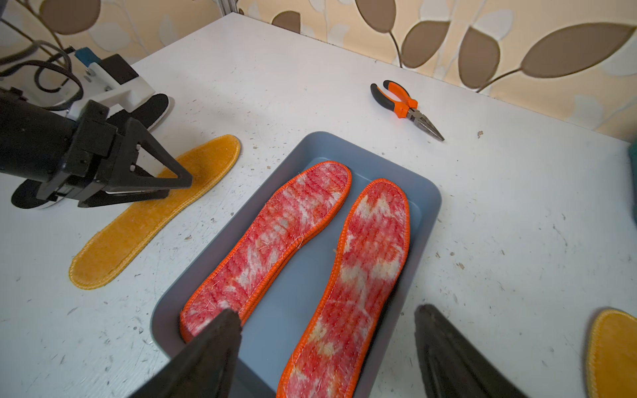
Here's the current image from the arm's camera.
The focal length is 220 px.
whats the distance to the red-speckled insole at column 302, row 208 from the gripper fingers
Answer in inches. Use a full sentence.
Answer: The gap between the jaw tips and the red-speckled insole at column 302, row 208 is about 7.1 inches.
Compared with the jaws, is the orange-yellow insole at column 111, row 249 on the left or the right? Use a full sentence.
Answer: The orange-yellow insole at column 111, row 249 is positioned to the gripper's left.
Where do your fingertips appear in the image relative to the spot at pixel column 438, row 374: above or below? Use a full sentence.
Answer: In the image, the fingertips are above the spot at pixel column 438, row 374.
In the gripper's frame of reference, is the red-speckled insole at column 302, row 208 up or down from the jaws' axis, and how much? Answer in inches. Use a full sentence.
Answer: The up/down offset of the red-speckled insole at column 302, row 208 from the tool axis, in the gripper frame, is 1.8 inches down.
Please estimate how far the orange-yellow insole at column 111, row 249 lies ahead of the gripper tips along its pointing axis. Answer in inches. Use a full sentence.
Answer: For the fingertips to be even with the orange-yellow insole at column 111, row 249, the arm must advance 5.5 inches.
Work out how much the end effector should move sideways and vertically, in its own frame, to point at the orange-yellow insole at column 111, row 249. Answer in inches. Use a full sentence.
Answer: To center the orange-yellow insole at column 111, row 249 on the tool axis, the gripper moves 9.7 inches to the left and 3.1 inches down.
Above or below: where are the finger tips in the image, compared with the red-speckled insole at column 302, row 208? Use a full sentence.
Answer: The finger tips appear below the red-speckled insole at column 302, row 208 in the image.
